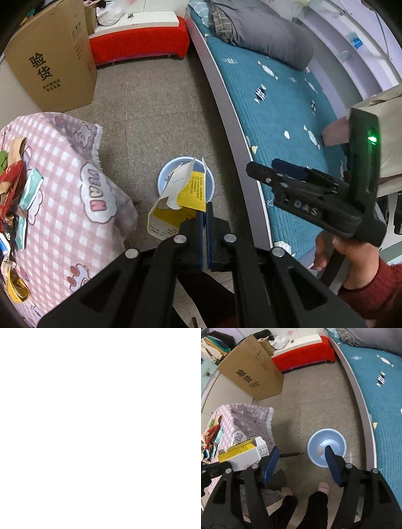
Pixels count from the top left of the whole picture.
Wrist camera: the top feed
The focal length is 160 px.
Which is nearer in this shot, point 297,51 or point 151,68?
point 297,51

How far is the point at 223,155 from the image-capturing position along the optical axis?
1.02 metres

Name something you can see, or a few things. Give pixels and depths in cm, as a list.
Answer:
- yellow carton (185, 192): 12.6 cm

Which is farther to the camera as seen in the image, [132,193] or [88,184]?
[132,193]

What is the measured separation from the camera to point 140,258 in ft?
0.21

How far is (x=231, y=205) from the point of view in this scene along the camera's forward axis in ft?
3.14

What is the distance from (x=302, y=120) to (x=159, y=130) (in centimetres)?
89.3

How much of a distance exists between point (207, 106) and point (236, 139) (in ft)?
1.74

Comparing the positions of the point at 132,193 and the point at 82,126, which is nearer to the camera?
the point at 82,126

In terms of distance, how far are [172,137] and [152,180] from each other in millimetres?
297

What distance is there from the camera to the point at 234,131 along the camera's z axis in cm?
68.3

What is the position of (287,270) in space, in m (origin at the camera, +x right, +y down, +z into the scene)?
(0.038, 0.046, 0.050)

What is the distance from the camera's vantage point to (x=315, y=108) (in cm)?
86.5

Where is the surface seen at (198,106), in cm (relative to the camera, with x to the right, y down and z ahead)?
(-2.5, -45.1, 106.4)

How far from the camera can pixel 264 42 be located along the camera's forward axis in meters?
0.69

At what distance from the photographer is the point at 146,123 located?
93.0cm

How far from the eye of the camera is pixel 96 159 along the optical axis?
426 millimetres

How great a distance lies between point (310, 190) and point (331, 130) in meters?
0.90
